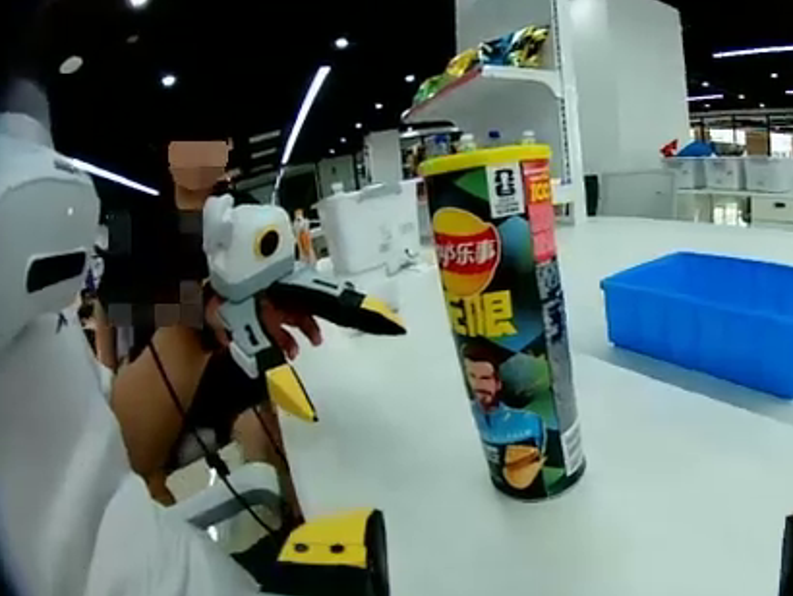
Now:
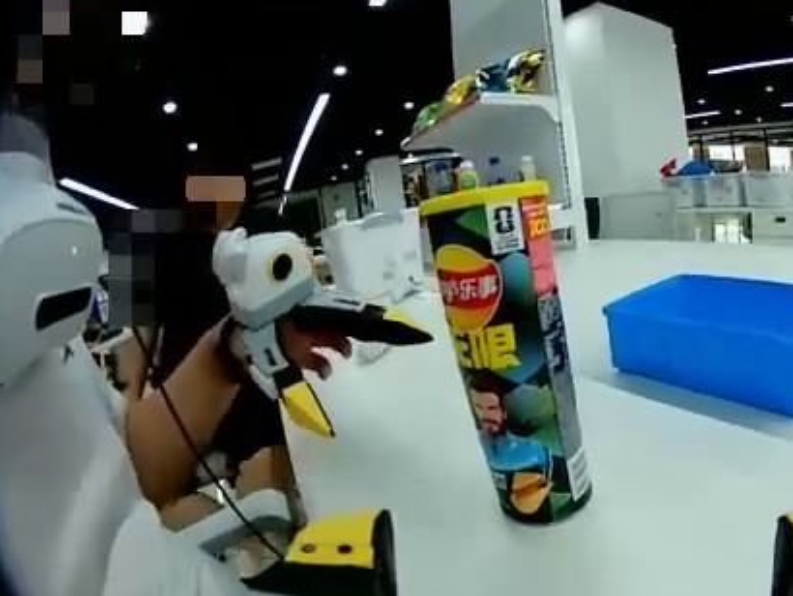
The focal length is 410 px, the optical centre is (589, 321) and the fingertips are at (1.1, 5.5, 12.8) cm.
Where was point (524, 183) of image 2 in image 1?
[526, 146]
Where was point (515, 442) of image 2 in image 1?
[509, 413]
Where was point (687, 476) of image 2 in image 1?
[683, 455]
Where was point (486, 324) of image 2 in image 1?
[483, 290]
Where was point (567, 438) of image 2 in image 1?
[562, 411]
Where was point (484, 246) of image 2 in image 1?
[483, 210]
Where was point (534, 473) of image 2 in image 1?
[528, 446]
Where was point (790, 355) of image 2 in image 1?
[789, 336]
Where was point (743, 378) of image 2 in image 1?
[741, 358]
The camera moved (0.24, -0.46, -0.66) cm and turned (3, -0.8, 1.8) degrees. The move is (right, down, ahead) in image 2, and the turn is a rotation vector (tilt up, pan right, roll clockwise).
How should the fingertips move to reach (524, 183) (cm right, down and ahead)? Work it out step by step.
Match in image 1: (526, 146)
Lens distortion: too large to triangulate
Depth by eye ≈ 18.6 cm
Right of the camera ≈ -3.1 cm
Down from the camera ≈ -6.6 cm
Offset = (right, down, depth) − fingertips = (-3.1, -6.6, 18.6) − (1.1, 5.5, 12.8) = (-4.2, -12.1, 5.8) cm
Between the fingers? no
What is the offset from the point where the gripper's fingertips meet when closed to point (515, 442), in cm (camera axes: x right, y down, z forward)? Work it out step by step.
Match in image 1: (509, 413)
Lens distortion: small
Without the rotation = (509, 413) rotated by (-3, 0.8, -1.8) degrees = (517, 438)
Parallax in y = 438 − 442 = -4 px, too small to triangulate
Depth by eye ≈ 22.2 cm
Right of the camera ≈ -4.2 cm
Down from the camera ≈ 6.8 cm
Offset = (right, down, depth) − fingertips = (-4.2, 6.8, 22.2) − (1.1, 5.5, 12.8) = (-5.3, 1.3, 9.4) cm
Between the fingers? no
